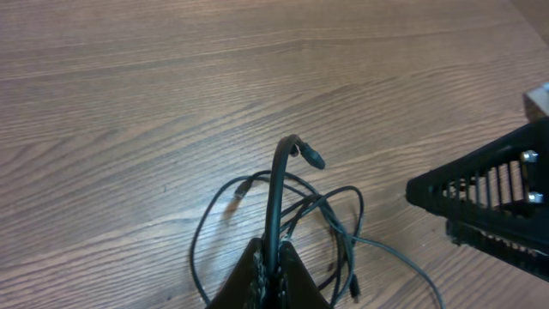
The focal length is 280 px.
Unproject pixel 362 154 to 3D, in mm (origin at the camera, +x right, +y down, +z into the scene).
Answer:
(127, -1, 407)

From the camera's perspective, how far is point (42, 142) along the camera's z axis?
305mm

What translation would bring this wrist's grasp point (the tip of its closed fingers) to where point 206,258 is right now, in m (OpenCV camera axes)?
(-0.074, 0.079, 0.206)

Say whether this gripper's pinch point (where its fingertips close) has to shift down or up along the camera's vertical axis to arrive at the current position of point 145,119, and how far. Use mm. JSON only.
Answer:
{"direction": "up", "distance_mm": 78}

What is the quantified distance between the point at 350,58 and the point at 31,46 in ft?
1.502

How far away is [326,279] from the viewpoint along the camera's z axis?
0.324 metres

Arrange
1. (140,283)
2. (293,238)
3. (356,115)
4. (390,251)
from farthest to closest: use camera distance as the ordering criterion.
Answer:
(356,115)
(390,251)
(293,238)
(140,283)

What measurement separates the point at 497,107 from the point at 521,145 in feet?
1.656

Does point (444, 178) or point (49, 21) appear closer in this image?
point (444, 178)

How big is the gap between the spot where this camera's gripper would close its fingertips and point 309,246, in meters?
0.254

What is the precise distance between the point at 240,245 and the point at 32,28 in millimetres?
383

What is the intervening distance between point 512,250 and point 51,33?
0.547 meters

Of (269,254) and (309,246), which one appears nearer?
(269,254)

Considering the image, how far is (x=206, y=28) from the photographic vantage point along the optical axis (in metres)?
0.428

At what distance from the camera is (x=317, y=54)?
1.529ft

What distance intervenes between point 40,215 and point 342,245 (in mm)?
331

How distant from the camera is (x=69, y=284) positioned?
26.3 cm

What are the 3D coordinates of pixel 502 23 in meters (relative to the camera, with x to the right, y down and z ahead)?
(0.545, -0.316, 0.663)

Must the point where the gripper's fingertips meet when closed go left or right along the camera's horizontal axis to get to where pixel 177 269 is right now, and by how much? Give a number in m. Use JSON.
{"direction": "left", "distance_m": 0.102}

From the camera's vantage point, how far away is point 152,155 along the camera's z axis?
33.0 centimetres

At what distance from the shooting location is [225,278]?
0.298 m

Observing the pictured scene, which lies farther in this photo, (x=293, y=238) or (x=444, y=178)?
(x=293, y=238)

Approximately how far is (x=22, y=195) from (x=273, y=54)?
1.184 feet

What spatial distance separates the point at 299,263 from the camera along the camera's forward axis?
0.075m

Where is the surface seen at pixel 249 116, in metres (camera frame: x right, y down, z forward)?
(-0.036, -0.053, 0.385)

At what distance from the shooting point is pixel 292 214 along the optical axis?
345 mm

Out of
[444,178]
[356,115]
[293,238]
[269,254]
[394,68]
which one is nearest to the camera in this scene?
[269,254]
